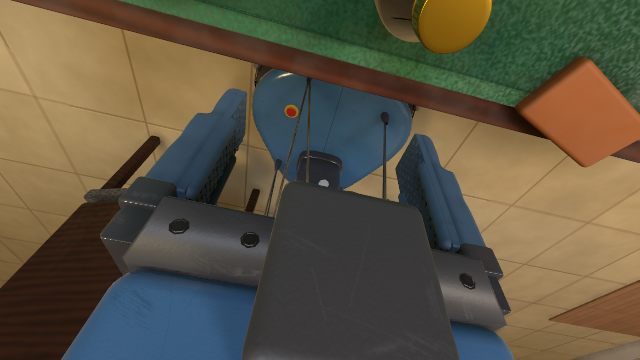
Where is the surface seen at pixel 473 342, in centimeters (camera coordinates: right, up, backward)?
(3.6, -3.8, -6.2)

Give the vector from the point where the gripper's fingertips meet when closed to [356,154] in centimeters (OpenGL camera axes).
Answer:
(13.4, 6.9, -85.3)

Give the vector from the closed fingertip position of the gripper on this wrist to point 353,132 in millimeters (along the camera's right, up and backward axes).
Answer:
(114, 141, -788)

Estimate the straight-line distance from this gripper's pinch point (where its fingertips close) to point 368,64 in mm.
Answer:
166

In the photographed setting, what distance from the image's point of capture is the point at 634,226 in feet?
5.11

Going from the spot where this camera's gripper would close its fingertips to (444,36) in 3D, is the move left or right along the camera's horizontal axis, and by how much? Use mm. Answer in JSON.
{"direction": "right", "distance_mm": 66}

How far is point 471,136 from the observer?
1.23 m

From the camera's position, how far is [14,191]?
5.747 ft

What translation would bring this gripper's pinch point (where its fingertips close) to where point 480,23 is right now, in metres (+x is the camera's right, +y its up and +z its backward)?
(0.083, 0.058, 0.011)

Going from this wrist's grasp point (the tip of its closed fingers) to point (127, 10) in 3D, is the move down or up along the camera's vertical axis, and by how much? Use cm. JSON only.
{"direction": "up", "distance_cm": 14.6}

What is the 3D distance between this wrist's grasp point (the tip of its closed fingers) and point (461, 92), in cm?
22.0

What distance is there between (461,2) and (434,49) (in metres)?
0.02

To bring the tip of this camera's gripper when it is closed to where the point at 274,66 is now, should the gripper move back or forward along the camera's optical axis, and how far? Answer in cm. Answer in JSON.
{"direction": "forward", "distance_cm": 14.4}

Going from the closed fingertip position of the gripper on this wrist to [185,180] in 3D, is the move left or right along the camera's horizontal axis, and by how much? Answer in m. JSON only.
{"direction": "left", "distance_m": 0.050}

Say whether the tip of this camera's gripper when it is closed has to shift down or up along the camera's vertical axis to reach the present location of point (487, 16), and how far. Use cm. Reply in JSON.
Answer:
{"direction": "up", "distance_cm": 6.0}

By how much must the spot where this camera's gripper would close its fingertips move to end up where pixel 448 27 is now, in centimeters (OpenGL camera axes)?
(6.7, 5.7, 0.8)

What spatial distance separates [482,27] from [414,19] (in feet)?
0.12

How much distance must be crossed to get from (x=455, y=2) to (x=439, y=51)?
0.02m

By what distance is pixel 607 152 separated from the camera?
317mm

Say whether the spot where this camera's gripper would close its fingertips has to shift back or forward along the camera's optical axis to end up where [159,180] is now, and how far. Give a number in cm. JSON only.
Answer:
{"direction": "back", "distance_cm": 7.0}
